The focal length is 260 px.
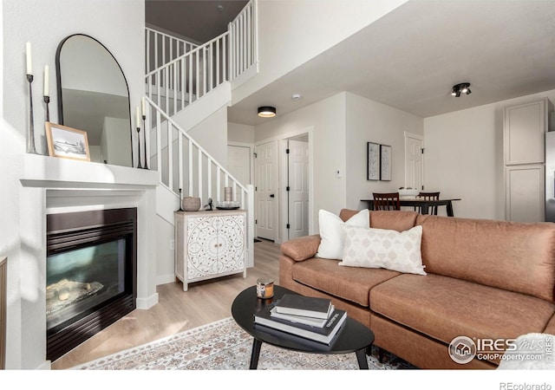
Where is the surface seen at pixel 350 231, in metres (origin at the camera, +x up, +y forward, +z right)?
(-0.29, 2.11, 0.58)

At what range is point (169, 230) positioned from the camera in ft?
9.91

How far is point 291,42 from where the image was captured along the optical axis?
3.24 meters

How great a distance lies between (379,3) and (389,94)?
2.01 meters

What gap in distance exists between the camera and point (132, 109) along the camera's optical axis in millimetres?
2387

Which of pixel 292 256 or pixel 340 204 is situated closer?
pixel 292 256

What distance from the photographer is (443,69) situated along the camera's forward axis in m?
3.25

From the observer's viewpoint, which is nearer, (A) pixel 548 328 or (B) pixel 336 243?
(A) pixel 548 328

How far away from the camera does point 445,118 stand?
5.07m

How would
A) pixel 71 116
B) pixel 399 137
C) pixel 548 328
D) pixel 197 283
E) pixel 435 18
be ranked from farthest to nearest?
pixel 399 137
pixel 197 283
pixel 435 18
pixel 71 116
pixel 548 328

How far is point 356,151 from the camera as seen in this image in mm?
4027

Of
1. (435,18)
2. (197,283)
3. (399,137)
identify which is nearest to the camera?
(435,18)

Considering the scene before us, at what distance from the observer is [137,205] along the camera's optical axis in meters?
2.39

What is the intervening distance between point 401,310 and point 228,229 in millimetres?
2049

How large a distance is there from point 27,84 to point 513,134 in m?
5.43

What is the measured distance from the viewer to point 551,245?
1.46 m

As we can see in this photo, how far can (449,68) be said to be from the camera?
126 inches

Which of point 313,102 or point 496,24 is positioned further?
point 313,102

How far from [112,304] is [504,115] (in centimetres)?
546

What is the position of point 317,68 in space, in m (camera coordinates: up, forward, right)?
(1.53, 3.17, 0.48)

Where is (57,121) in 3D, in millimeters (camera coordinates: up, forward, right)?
(490, 1764, -1469)

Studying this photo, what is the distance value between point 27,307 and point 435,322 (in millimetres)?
2134

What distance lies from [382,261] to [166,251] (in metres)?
2.31
